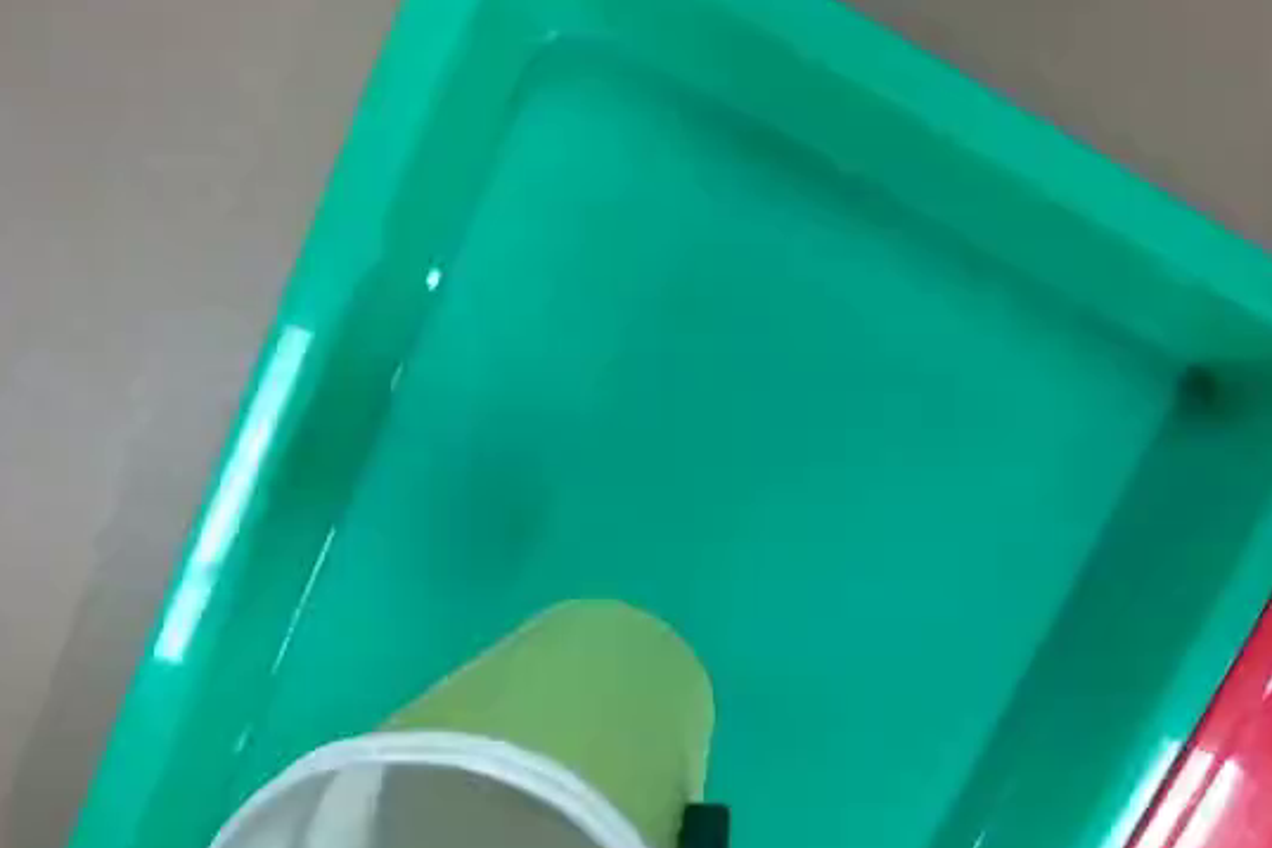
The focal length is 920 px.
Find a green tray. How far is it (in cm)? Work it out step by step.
Location: (697, 311)
Edge pixels: (235, 436), (1140, 800)
Size in the image = sqrt((1140 - 235)^2 + (800 - 436)^2) = 975 px
Physical size ≈ 25.3 cm
Distance from the camera = focal length * physical size / size in the image = 920 * 25.3 / 975 = 23.9 cm
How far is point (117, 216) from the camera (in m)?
0.234
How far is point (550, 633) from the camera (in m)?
0.184
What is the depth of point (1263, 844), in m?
0.297
